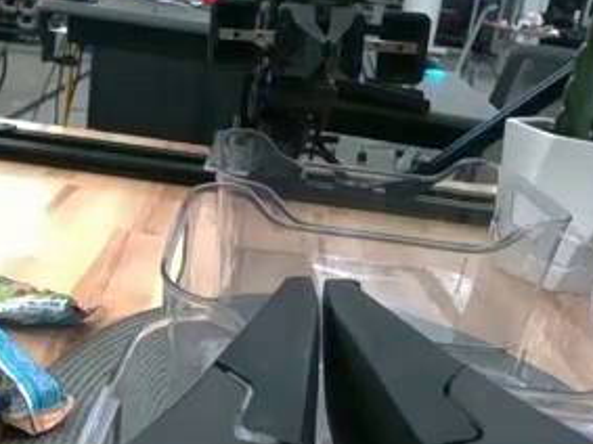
measured depth of pixel (279, 86) (inches): 29
distance from camera to pixel (66, 162) (inches): 36
Distance (pixel (32, 340), pixel (279, 86)) (inches): 15
pixel (359, 315) camera distance (inches): 4
closest between pixel (32, 340) and pixel (286, 103): pixel (32, 340)
pixel (51, 183) depth (from camera) (inches): 33
pixel (359, 315) ↔ pixel (286, 103) distance (inches): 26
